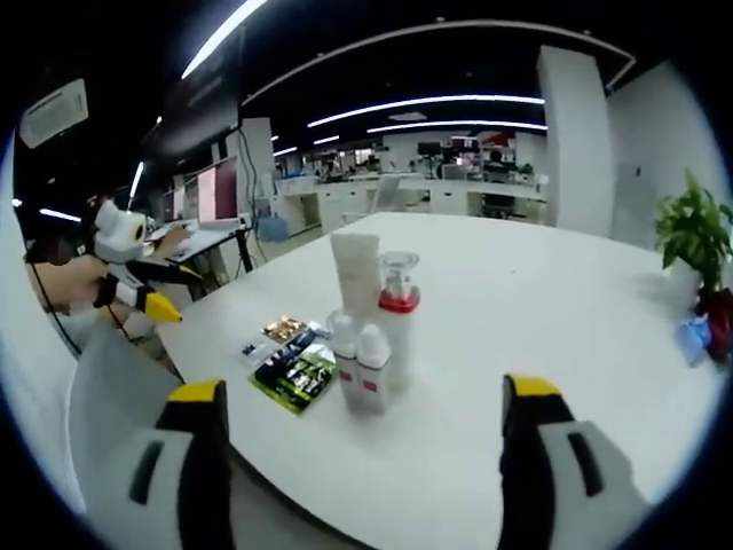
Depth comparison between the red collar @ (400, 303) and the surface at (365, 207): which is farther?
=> The surface at (365, 207)
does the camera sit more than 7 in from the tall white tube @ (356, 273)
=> Yes
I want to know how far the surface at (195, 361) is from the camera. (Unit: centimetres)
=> 33.2 cm
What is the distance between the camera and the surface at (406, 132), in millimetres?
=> 4880 mm
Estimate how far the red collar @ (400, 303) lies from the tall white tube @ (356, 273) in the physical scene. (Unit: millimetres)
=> 56 mm
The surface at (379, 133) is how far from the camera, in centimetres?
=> 499.4 cm
